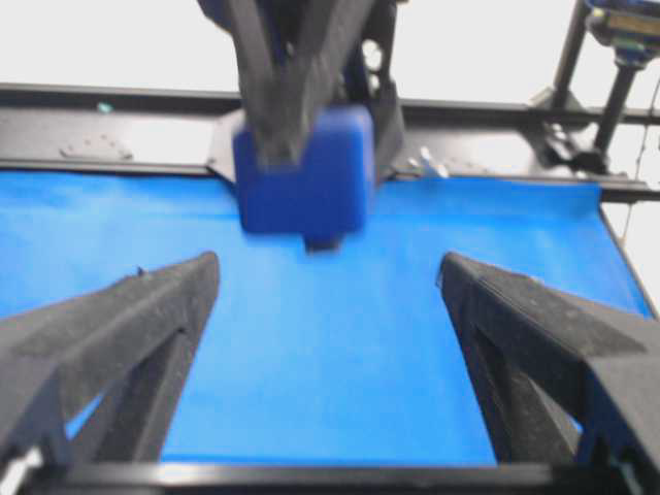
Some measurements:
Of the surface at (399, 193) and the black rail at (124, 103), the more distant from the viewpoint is the black rail at (124, 103).
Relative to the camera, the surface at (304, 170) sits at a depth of 200 mm.
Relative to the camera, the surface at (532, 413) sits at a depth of 128 mm.
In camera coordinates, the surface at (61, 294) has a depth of 548 mm.
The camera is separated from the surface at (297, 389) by 486 mm.
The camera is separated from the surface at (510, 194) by 666 mm.
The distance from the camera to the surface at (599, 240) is 641 mm.
